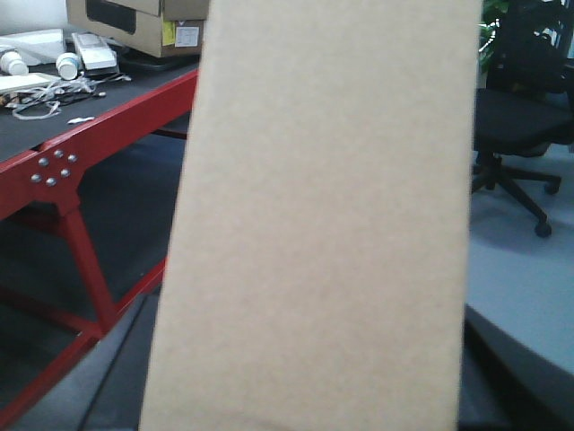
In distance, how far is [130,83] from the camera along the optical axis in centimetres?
115.2

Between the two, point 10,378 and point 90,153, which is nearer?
point 90,153

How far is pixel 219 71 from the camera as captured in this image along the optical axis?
0.08 meters

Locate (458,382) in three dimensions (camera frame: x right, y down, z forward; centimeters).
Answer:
(2.8, 2.9, 7.2)

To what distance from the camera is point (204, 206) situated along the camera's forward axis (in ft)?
0.25

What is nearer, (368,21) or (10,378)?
(368,21)

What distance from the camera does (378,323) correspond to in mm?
73

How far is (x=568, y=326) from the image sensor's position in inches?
53.70

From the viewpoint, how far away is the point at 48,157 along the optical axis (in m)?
0.92

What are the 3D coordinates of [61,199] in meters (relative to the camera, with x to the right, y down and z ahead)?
(-0.493, -0.002, 0.976)

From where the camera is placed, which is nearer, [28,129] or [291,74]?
[291,74]

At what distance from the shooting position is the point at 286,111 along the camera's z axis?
7.7 cm

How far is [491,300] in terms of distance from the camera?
1474mm

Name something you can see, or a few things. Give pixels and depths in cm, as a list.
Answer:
- cardboard box (332, 206): 7.5 cm

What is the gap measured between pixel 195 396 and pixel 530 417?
52mm

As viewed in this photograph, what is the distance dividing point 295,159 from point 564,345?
1534mm
